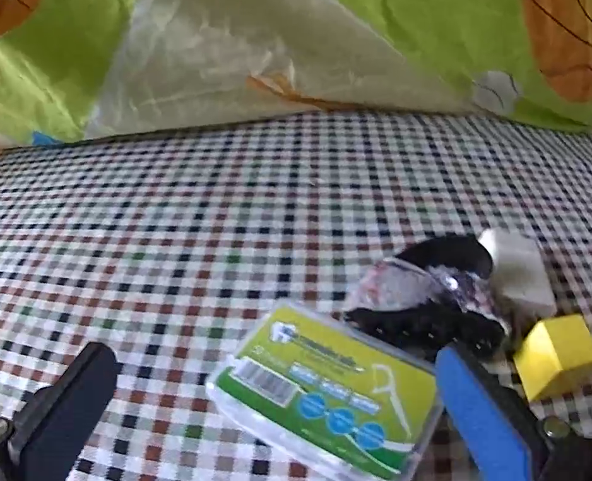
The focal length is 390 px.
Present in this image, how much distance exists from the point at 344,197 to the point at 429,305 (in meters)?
0.118

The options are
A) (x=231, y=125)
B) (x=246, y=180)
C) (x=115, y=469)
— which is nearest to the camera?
(x=115, y=469)

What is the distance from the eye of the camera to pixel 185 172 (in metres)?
0.277

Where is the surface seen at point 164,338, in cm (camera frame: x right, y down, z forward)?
(-6.1, 4.6, 16.9)

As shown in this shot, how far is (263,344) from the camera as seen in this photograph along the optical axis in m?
0.139

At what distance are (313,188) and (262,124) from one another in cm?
10.7

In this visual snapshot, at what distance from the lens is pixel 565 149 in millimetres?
317

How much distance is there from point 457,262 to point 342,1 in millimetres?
221

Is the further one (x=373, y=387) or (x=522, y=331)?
(x=522, y=331)

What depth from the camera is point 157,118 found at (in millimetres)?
299

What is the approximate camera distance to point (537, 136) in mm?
334

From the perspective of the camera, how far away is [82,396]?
0.082m

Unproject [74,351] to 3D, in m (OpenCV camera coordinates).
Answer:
(-0.106, 0.054, 0.159)

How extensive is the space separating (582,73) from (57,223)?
1.542 ft

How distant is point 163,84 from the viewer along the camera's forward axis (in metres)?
0.285

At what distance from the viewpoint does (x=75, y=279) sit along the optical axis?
19.4 centimetres

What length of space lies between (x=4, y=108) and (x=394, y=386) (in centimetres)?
37.6

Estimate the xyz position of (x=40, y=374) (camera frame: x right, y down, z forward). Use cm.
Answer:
(-12.1, 6.5, 14.7)

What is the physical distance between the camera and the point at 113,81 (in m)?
0.272

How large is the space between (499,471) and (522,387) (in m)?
0.095

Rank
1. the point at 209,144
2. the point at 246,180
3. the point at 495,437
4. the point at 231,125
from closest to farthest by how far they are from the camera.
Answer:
the point at 495,437, the point at 246,180, the point at 209,144, the point at 231,125

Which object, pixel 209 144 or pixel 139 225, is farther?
pixel 209 144

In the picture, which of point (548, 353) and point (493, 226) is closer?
point (548, 353)
